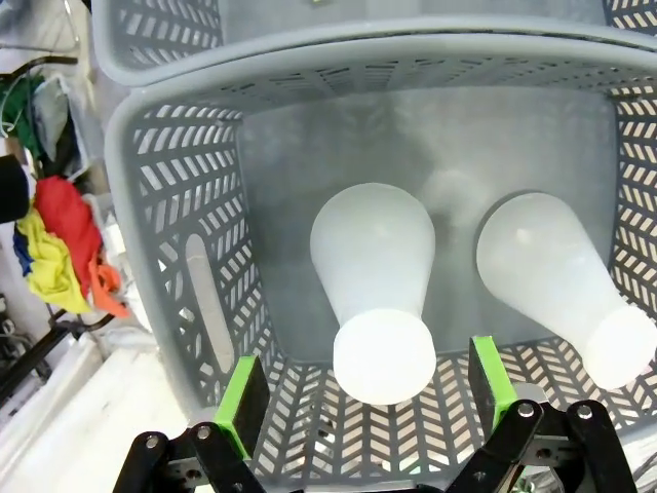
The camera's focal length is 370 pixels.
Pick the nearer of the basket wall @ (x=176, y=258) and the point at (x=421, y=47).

Going with the point at (x=421, y=47).

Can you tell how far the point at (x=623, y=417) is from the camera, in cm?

It's 17.9 cm away.

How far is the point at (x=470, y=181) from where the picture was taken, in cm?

It's 23.7 cm away.

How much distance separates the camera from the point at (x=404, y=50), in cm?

Approximately 11.0 cm.

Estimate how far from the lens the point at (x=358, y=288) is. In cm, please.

That's 15.5 cm.

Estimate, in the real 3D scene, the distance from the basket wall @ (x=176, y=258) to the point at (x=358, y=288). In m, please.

It's about 0.087 m.

